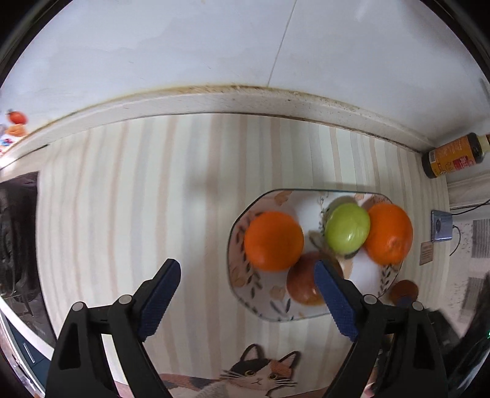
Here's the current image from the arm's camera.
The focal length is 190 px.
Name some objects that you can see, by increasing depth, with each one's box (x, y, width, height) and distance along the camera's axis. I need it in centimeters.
small brown round object: [286, 252, 57, 54]; 16.8 cm
orange fruit: [244, 212, 60, 59]; 17.0 cm
orange fruit: [364, 202, 49, 63]; 17.1 cm
green apple: [325, 203, 45, 52]; 18.2 cm
white floral plate: [228, 189, 173, 132]; 20.8 cm

